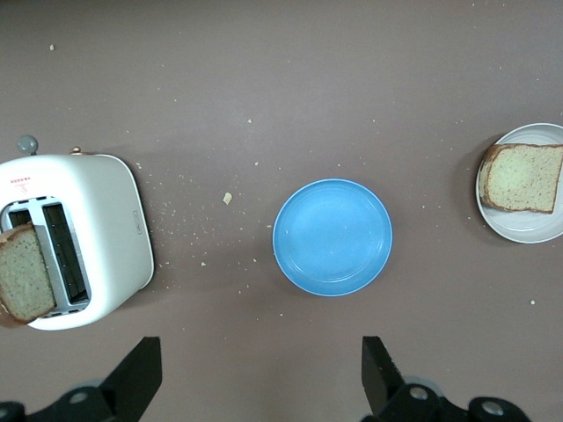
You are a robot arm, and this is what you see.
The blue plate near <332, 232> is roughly twenty centimetres across.
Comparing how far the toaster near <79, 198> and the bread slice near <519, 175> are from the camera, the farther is the bread slice.
